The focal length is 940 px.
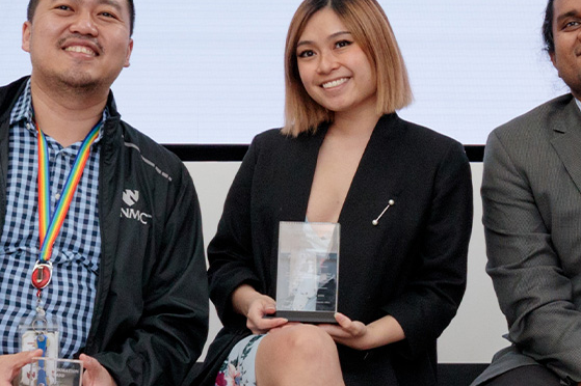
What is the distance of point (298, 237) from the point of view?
2179 mm

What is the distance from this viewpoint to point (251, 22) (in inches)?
132

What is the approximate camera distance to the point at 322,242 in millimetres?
2172

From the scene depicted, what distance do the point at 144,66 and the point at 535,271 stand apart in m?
1.63

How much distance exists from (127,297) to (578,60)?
1349 millimetres

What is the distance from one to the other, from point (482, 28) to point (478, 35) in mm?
31

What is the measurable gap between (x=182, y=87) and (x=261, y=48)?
31 cm

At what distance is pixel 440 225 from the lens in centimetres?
239

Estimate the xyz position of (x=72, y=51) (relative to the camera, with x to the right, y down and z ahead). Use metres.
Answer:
(-0.54, -0.35, 2.34)

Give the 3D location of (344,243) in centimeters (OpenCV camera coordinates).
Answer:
(14, 13, 235)

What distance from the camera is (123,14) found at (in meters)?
2.46

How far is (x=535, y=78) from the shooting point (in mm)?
3293

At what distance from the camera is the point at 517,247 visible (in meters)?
2.41

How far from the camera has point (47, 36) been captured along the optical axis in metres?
2.37

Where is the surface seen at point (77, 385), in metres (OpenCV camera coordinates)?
(-0.45, 0.41, 1.99)

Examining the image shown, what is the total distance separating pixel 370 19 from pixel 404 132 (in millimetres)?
310

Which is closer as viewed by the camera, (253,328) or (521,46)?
(253,328)

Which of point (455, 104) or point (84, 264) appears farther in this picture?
point (455, 104)

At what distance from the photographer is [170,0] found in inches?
132

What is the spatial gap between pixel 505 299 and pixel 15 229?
1230mm

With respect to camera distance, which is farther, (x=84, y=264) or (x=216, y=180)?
(x=216, y=180)
